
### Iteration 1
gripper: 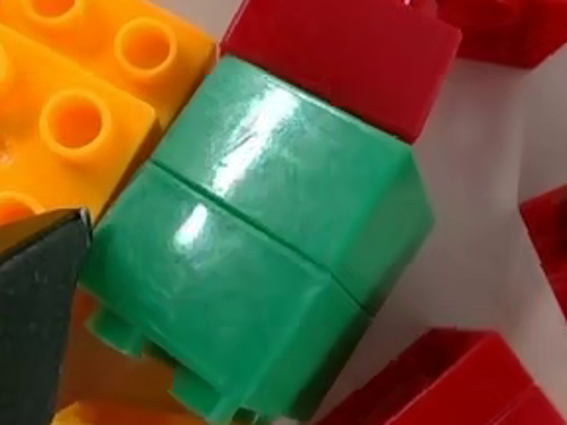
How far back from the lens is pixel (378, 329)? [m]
0.124 metres.
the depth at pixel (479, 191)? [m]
0.126 metres.
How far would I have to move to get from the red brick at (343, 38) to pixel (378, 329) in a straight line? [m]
0.047 metres.

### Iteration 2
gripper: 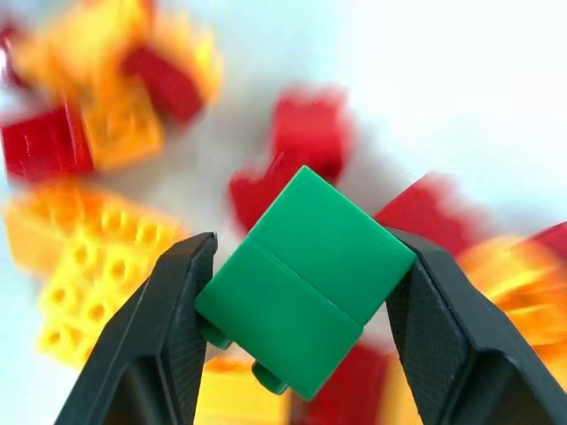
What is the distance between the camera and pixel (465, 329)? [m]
0.061 metres.
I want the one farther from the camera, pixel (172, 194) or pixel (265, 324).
Pixel (172, 194).
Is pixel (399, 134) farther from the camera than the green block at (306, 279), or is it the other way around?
Pixel (399, 134).
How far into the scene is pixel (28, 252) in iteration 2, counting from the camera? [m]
0.133 metres.

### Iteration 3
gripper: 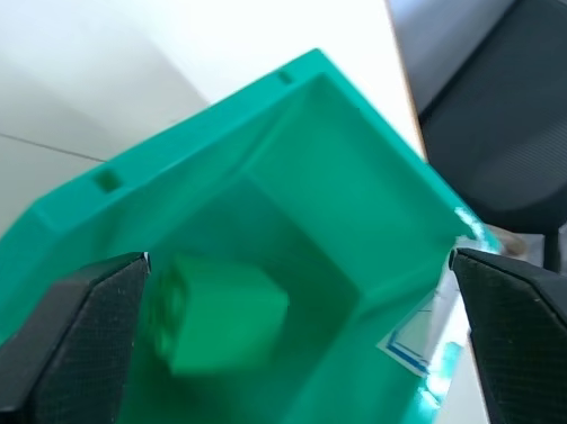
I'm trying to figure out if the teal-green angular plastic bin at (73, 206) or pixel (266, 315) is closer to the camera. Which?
The teal-green angular plastic bin at (73, 206).
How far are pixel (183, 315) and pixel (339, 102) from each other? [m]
0.126 metres.
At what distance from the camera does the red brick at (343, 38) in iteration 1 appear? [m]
0.103 metres.
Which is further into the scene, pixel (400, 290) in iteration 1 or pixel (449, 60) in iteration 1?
Pixel (400, 290) in iteration 1.
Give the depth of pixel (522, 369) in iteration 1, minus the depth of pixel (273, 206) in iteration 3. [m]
-0.178 metres.
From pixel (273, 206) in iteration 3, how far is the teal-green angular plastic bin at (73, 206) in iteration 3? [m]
0.173 metres.
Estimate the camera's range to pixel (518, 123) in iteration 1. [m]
0.128 metres.
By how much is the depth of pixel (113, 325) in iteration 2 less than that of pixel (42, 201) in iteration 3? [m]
0.051 metres.
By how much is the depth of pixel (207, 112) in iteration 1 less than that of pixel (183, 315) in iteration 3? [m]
0.082 metres.
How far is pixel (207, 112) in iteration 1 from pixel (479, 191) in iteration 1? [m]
0.050 metres.
